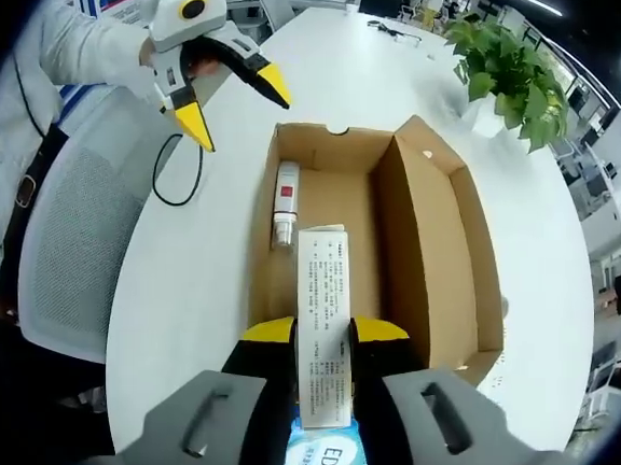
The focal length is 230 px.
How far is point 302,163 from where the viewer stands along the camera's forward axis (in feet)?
1.026

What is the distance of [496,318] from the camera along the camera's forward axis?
0.211 m

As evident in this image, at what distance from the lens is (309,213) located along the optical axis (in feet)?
0.989

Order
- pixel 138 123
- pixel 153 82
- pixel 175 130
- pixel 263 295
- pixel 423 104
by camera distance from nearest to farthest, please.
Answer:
pixel 153 82 < pixel 263 295 < pixel 138 123 < pixel 175 130 < pixel 423 104

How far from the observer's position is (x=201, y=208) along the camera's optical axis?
0.301m

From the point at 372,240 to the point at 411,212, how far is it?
0.081 metres

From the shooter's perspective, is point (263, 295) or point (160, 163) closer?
point (263, 295)

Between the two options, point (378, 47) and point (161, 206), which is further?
point (378, 47)

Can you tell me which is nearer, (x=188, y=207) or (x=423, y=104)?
(x=188, y=207)

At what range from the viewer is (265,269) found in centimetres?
24.3

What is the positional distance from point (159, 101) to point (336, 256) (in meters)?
0.187

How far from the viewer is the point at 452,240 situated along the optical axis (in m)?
0.255

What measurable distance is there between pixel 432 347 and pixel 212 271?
258 mm

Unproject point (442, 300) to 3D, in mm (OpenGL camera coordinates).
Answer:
(129, -70, -190)

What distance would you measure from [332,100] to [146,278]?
469mm

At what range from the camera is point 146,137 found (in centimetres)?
30.6

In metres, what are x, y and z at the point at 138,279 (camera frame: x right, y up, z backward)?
(-0.246, -0.071, -0.251)

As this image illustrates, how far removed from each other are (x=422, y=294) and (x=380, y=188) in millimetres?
168

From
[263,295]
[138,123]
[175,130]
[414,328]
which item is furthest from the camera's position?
[175,130]

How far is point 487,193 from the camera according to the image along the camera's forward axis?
0.345m

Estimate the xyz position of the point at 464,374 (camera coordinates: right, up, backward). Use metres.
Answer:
(0.157, -0.153, -0.162)

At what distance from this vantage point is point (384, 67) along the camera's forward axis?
51.8cm

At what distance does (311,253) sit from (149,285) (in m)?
0.265
